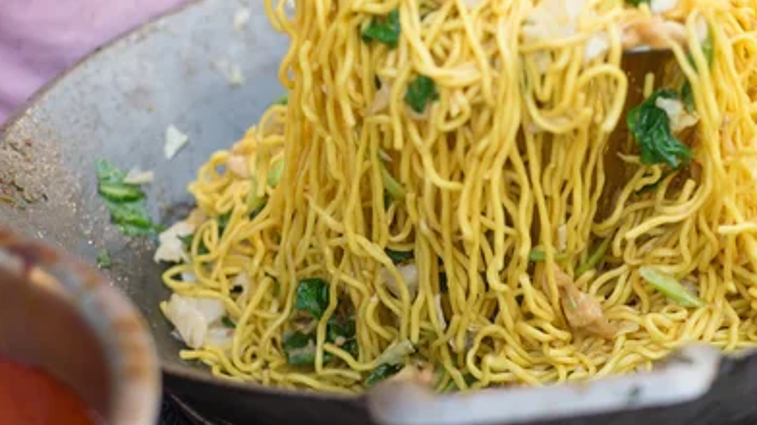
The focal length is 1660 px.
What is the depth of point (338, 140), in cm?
87.5
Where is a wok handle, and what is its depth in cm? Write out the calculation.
Pixel: (543, 398)
Edges: (369, 414), (717, 375)
Apparent size = √((717 - 369)² + (414 - 375)²) = 350 px
Physical size ≈ 14.4 cm
Distance = focal length × physical size / apparent size = 1660 × 14.4 / 350 = 68.3 cm
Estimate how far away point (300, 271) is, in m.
0.929
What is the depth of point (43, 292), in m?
0.656
